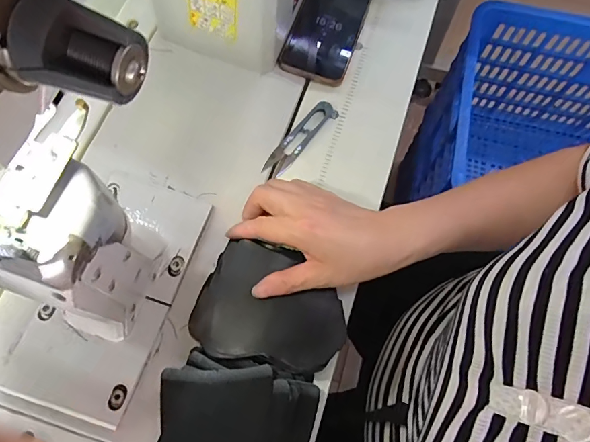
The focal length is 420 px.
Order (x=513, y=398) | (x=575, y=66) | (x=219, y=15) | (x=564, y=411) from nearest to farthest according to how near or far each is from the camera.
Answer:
(x=564, y=411), (x=513, y=398), (x=219, y=15), (x=575, y=66)

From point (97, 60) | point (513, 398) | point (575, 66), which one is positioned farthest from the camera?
point (575, 66)

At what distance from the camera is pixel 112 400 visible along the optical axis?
0.341 m

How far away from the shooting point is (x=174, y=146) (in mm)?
415

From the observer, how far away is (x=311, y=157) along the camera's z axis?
425 mm

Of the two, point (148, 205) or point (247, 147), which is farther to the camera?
point (247, 147)

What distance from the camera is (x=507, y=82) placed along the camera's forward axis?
89.2 centimetres

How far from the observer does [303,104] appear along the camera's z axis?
0.465 meters

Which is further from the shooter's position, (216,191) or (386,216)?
(216,191)

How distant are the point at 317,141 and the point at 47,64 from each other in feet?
1.160

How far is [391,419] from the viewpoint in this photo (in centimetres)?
39.7

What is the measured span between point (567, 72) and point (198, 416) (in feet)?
3.032

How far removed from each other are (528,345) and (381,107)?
307 millimetres

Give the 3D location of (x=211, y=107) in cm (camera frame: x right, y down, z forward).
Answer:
(-9.0, -12.3, 43.9)

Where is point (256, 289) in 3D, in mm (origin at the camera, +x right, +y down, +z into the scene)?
(-32, 56, 352)

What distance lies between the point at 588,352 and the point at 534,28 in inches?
29.67

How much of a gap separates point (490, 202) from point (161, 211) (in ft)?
0.985

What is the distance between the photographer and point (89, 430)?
1.120ft

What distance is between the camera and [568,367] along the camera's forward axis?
208 millimetres

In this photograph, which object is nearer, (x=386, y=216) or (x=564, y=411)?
(x=564, y=411)

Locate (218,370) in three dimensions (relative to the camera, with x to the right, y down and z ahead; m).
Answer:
(-0.062, 0.120, 0.345)

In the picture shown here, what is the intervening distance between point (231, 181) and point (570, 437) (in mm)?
325

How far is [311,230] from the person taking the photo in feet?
1.089
